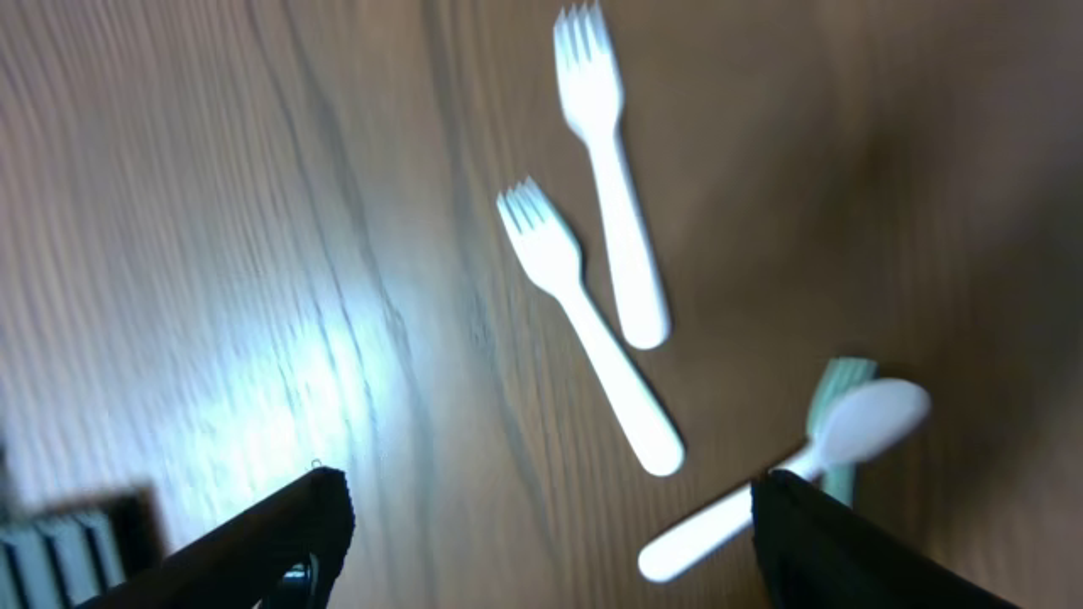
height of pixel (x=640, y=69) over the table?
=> Its height is 0.0 cm.
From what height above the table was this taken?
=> It's 27.4 cm up.
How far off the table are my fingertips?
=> I'd estimate 18.2 cm.
